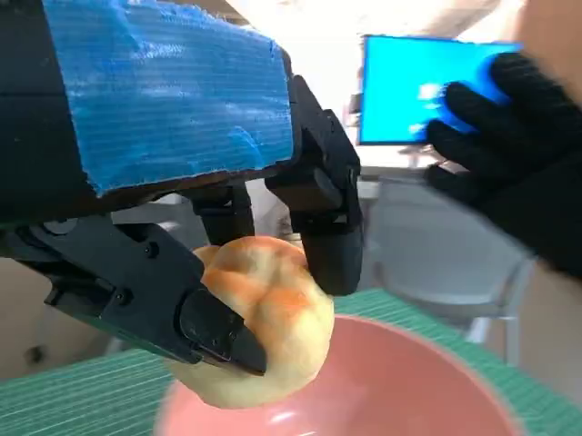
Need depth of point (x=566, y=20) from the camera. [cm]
285.0

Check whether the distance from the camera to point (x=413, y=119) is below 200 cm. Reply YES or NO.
YES

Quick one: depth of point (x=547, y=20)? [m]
2.977

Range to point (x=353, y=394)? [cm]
28.1

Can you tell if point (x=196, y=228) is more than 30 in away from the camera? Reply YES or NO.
YES

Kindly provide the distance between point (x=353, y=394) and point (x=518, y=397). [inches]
7.3

